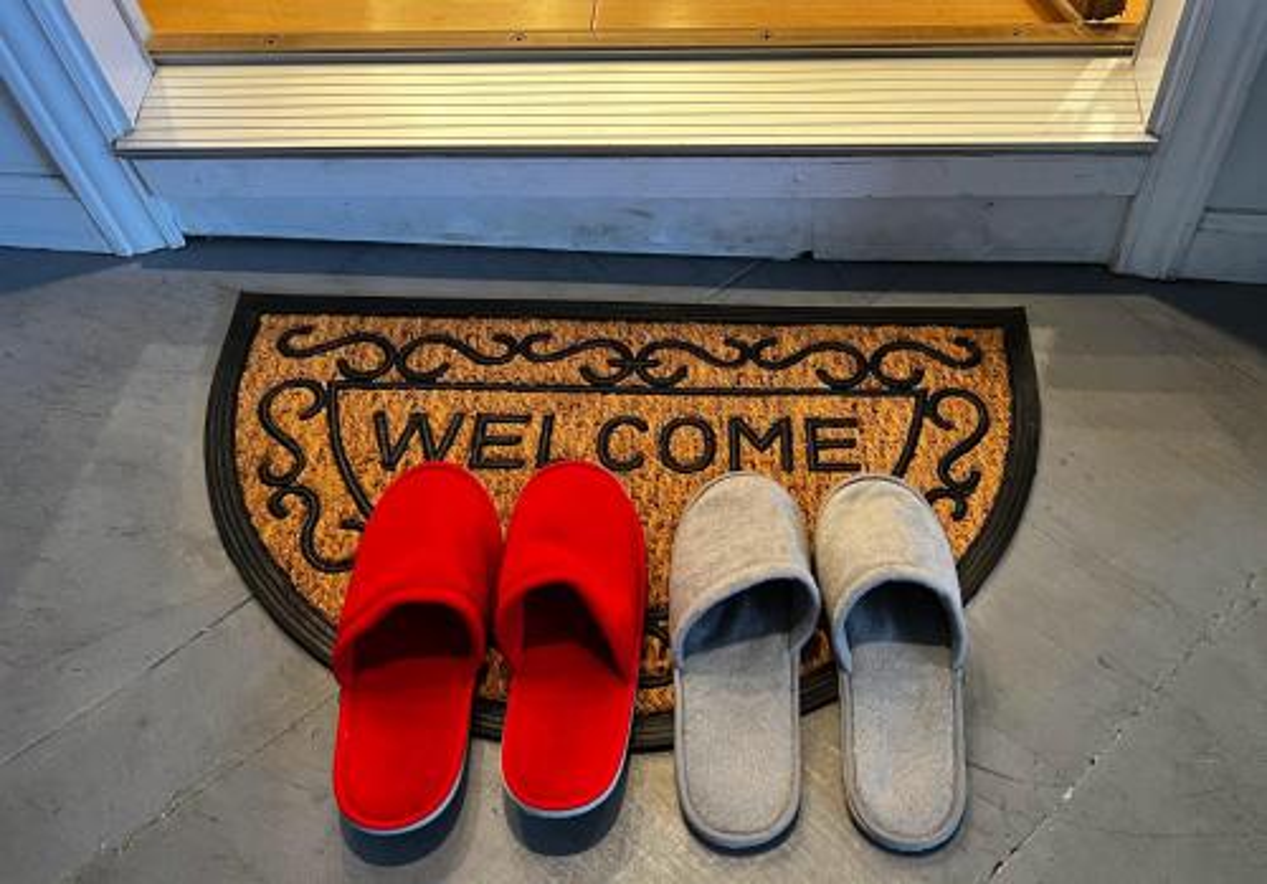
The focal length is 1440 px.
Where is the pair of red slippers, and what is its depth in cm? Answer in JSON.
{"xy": [447, 637], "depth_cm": 110.2}
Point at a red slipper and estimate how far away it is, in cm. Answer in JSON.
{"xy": [414, 649], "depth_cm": 109.8}
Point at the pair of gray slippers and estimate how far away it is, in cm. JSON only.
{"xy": [766, 642], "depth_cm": 110.2}
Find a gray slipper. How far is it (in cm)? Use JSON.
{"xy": [741, 659], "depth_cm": 109.6}
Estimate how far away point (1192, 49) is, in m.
1.148
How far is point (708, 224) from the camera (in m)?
1.359
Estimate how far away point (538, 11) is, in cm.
145.3
